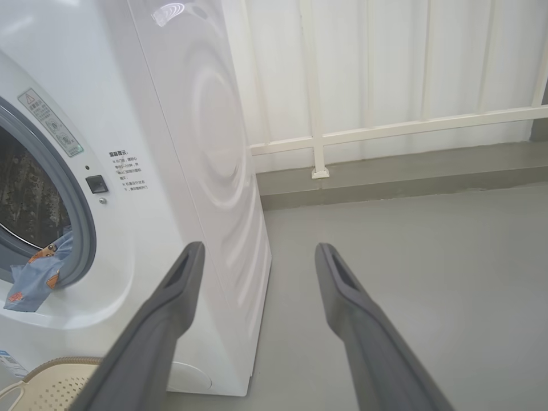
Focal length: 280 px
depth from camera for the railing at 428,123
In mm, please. 1176 mm
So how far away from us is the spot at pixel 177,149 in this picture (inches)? 13.7 in
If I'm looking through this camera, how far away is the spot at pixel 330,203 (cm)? 121.8 cm
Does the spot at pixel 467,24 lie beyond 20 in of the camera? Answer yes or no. Yes
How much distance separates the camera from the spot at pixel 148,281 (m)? 0.380 m
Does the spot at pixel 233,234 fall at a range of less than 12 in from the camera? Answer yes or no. No
